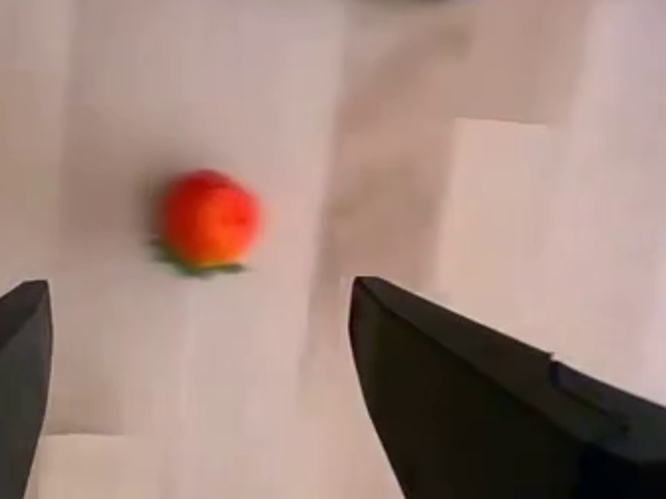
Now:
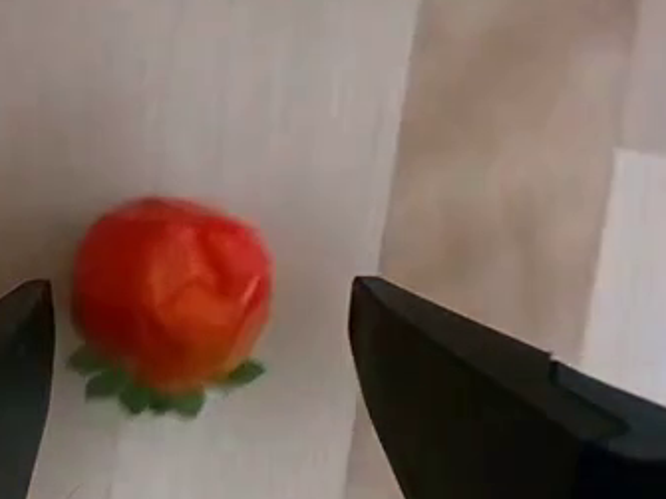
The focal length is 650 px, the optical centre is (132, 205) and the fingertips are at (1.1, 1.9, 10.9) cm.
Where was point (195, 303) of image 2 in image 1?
[222, 226]
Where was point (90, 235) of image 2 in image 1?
[167, 190]
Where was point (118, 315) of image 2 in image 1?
[187, 233]
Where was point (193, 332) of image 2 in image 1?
[221, 240]
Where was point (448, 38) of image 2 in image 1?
[359, 64]
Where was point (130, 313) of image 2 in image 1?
[193, 232]
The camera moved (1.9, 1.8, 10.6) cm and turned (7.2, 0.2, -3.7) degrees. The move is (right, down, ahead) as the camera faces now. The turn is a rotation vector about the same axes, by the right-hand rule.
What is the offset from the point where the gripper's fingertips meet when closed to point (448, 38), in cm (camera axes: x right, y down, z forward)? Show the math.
Same point in image 1: (359, 64)
Lens distortion: small
Corrected for the turn = (359, 64) rotated by (-7.2, -0.2, 3.7) degrees = (358, 162)
Disparity in y = 162 − 38 = 124 px
Pixels from centre = 162 − 205 = -43 px
Depth = (focal length × move down − pixels from centre × move ahead) ÷ disparity = (650 × 1.8 − (-43) × 10.6) ÷ 124 = (1170 − (-455.8)) ÷ 124 = 1625.8 ÷ 124 = 13.1 cm
Right of the camera = (x − centre x) × depth ÷ focal length = (448 − 132) × 13.1 ÷ 650 = 6.4 cm
Down from the camera = (y − centre y) × depth ÷ focal length = (38 − 205) × 13.1 ÷ 650 = -3.4 cm
From the fingertips = (right, down, depth) − fingertips = (6.4, -3.4, 13.1) − (1.1, 1.9, 10.9) = (5.3, -5.3, 2.2) cm
Between the fingers? no
